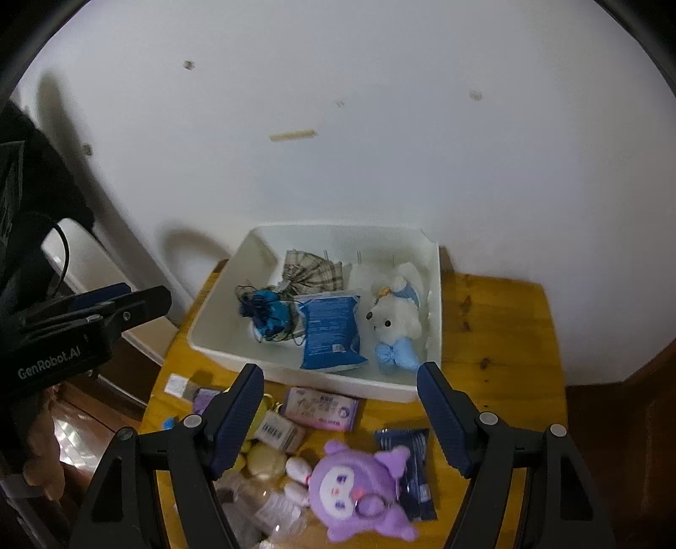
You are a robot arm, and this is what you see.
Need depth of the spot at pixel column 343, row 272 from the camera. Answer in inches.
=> 16.5 in
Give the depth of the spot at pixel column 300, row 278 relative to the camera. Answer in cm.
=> 40.8 cm
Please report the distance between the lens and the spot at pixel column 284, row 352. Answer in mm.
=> 353 mm
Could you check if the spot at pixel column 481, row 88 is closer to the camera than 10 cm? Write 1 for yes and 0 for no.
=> 0
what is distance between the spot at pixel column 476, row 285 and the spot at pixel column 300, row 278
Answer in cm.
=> 28.1 cm
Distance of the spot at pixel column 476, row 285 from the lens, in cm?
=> 38.0 cm
